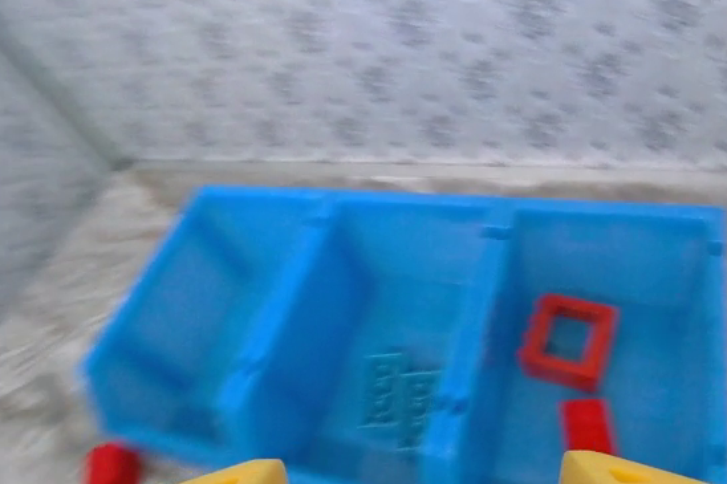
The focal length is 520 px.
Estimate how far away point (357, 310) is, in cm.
49.2
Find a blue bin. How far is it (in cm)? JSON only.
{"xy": [330, 332], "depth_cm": 45.3}
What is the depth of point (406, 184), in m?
0.616
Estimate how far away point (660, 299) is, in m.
0.425
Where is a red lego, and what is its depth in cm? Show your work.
Pixel: (581, 374)
Endpoints: (556, 382), (578, 298)
Apparent size = sqrt((578 - 556)**2 + (382 - 298)**2) = 87 px
True size ~ 7.0 cm
Distance from the camera = focal length * true size / apparent size = 520 * 7.0 / 87 = 41.8 cm
